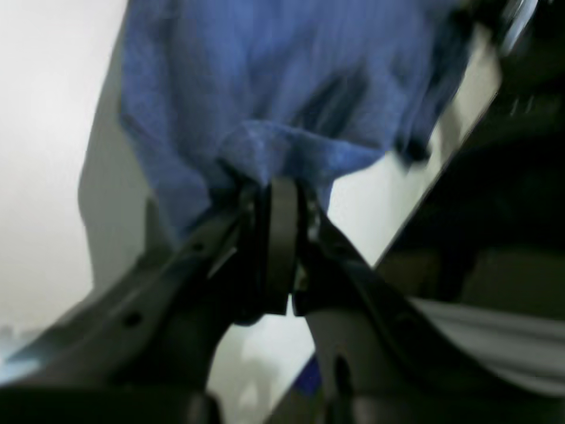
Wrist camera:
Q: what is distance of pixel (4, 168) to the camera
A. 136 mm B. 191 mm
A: A
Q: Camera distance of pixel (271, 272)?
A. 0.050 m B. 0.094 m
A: B
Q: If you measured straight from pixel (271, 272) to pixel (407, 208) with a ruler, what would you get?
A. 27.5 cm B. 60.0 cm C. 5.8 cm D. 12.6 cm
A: A
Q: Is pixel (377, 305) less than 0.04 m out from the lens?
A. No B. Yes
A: A
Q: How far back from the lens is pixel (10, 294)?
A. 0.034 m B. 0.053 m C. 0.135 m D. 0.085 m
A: C
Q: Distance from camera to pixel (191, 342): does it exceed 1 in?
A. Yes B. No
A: A
